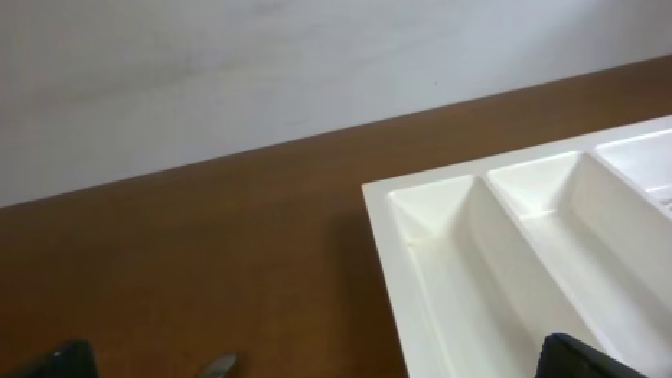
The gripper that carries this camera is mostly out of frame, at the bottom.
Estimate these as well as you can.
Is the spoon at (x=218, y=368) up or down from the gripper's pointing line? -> It's down.
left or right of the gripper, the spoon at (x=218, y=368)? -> Left, judging by the image.
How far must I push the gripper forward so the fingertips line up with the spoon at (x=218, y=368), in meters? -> Around 0.162 meters forward.
